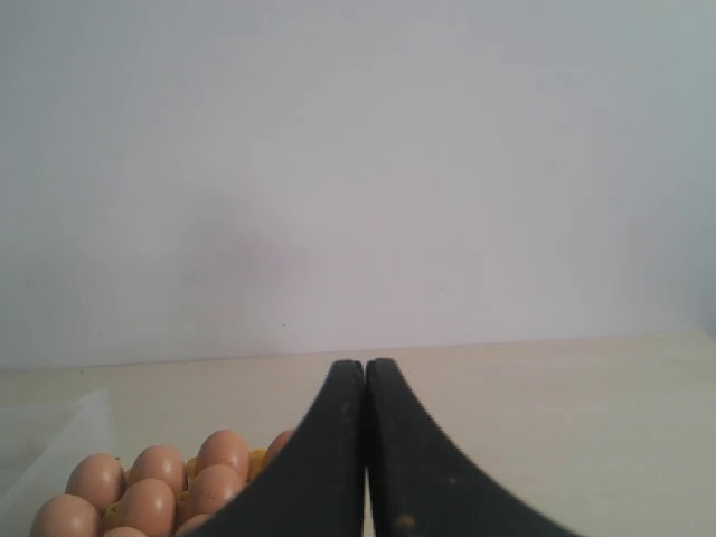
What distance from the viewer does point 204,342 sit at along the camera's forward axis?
2.406 feet

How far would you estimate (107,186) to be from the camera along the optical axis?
26.17 inches

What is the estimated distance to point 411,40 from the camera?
2.024ft

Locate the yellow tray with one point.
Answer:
(260, 459)

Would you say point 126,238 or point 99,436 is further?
point 126,238

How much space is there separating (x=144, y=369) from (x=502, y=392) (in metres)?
0.44

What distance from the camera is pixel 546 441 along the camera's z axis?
522 mm

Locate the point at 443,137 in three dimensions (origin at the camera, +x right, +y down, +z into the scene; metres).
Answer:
(0.102, -0.131, 0.651)

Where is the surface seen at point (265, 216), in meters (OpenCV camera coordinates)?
(-0.112, -0.039, 0.679)

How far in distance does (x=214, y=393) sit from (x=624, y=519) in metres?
0.43

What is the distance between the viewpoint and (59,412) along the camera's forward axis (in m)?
0.51

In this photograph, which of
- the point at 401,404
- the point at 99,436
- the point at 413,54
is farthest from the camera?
the point at 413,54

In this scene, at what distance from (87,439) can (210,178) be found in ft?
1.02

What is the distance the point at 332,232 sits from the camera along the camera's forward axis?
0.69 m

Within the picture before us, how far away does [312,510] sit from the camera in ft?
0.22

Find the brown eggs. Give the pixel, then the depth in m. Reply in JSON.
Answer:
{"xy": [158, 492], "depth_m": 0.365}

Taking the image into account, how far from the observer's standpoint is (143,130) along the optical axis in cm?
64.5

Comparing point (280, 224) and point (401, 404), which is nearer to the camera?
point (401, 404)

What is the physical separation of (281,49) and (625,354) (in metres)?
0.55
